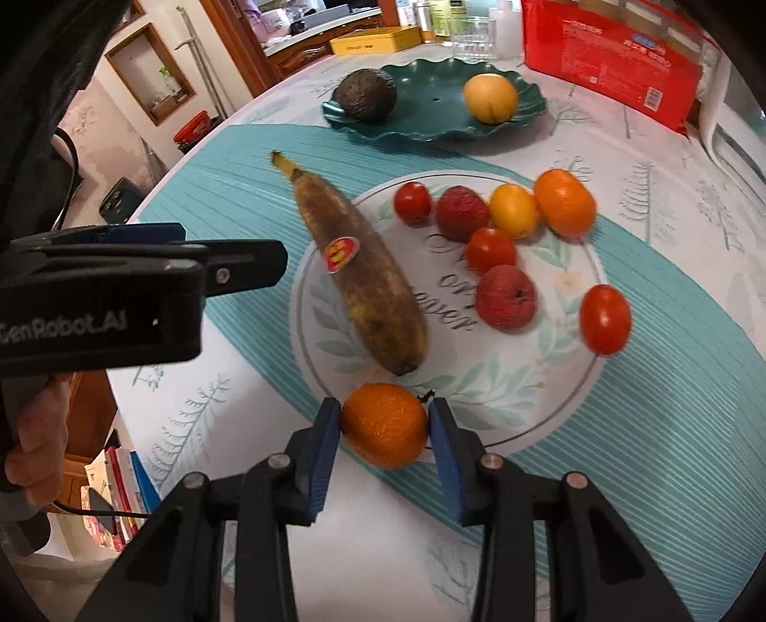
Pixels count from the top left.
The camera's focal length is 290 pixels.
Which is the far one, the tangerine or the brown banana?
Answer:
the brown banana
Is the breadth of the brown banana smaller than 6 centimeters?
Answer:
yes
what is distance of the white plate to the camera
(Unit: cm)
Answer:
about 12.9 centimeters
